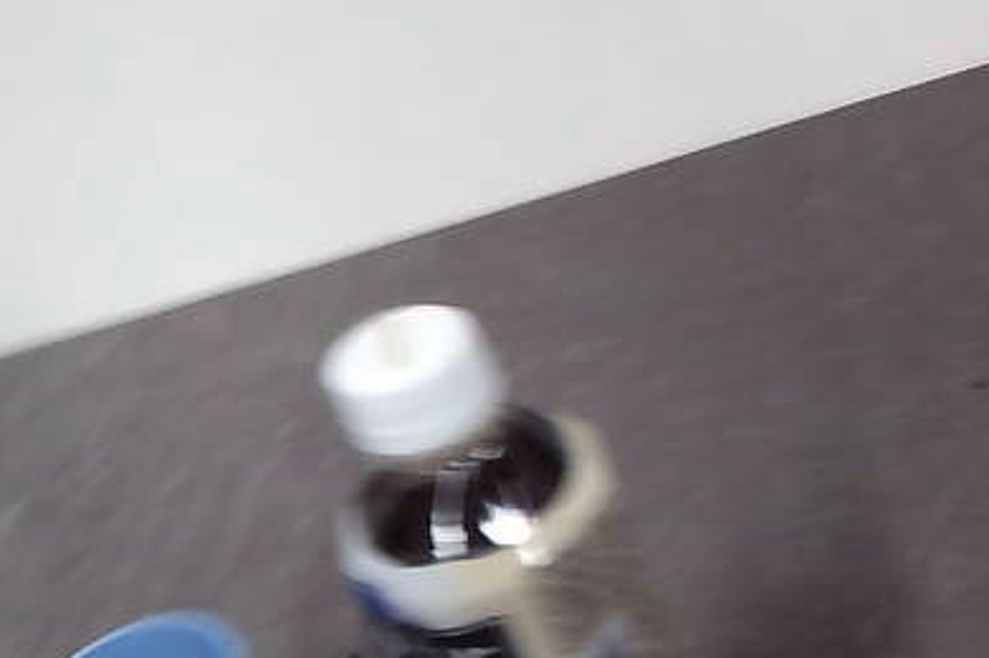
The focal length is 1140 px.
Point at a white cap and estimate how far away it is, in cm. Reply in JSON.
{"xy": [413, 378], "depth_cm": 22.6}
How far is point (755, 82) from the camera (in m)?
0.68
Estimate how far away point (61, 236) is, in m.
0.81
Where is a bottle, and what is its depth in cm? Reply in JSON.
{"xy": [486, 555], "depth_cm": 22.9}
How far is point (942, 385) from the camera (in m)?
0.46
